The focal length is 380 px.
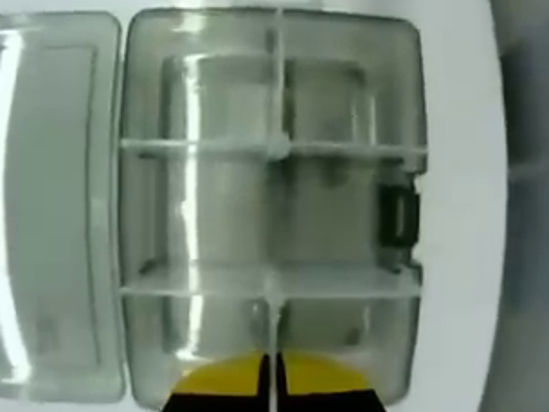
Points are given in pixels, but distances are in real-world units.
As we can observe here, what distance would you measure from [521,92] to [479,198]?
3.28 inches

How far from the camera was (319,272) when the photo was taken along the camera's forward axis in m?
0.177

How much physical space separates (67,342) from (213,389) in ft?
0.307

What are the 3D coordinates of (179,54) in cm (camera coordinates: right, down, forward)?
(-4.5, -7.1, 16.8)

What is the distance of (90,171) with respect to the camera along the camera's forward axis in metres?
0.142

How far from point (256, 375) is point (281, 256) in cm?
9.3

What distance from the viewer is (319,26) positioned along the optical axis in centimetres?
14.1

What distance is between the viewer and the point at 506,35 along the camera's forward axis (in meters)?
0.202

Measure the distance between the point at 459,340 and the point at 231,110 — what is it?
0.600ft

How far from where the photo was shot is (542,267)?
0.202 meters

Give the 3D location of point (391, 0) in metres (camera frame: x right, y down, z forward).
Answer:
(0.066, -0.113, 0.183)

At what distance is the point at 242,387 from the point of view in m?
0.087

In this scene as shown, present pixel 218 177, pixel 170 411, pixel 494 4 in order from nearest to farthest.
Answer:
1. pixel 170 411
2. pixel 218 177
3. pixel 494 4

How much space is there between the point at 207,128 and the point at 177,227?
0.050 metres

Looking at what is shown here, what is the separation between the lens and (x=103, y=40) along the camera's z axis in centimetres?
13.7

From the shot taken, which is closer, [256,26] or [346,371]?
[346,371]

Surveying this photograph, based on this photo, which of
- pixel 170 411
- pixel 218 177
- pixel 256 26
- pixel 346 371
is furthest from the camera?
pixel 218 177

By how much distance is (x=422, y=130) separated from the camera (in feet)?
0.461

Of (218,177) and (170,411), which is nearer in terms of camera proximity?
(170,411)

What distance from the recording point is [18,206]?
0.132m

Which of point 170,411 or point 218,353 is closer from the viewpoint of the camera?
point 170,411

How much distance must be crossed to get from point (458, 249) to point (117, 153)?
177 mm

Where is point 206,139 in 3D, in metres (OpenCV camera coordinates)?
(-0.032, -0.031, 0.178)
